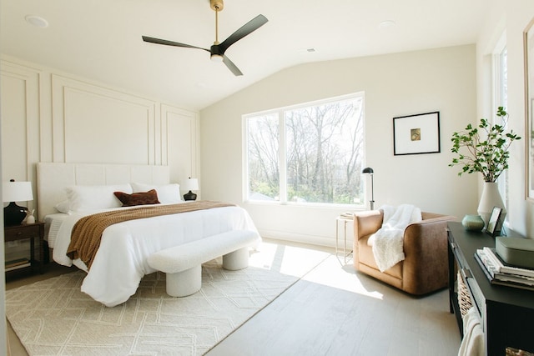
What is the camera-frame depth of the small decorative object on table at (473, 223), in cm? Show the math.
Edges: (461, 223), (484, 223)
Real size parallel to the image plane ≈ 16.6 cm
Size in pixels = 484 - 461 = 23 px
Focal length ≈ 260 px
Depth = focal length · real size / size in pixels = 260 · 16.6 / 23 = 187.7 cm
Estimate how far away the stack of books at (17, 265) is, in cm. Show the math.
Edges: (5, 267), (30, 261)
Real size parallel to the image plane ≈ 30.1 cm
Size in pixels = √((30 - 5)² + (267 - 261)²) = 26 px
Depth = focal length · real size / size in pixels = 260 · 30.1 / 26 = 301.0 cm
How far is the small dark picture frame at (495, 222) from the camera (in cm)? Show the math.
Edges: (500, 207), (491, 235)
Real size parallel to the image plane ≈ 19.1 cm
Size in pixels = √((500 - 491)² + (235 - 207)²) = 29 px
Depth = focal length · real size / size in pixels = 260 · 19.1 / 29 = 171.2 cm
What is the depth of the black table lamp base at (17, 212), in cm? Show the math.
Edges: (13, 201), (13, 226)
Real size parallel to the image plane ≈ 28.0 cm
Size in pixels = 226 - 201 = 25 px
Depth = focal length · real size / size in pixels = 260 · 28.0 / 25 = 291.2 cm
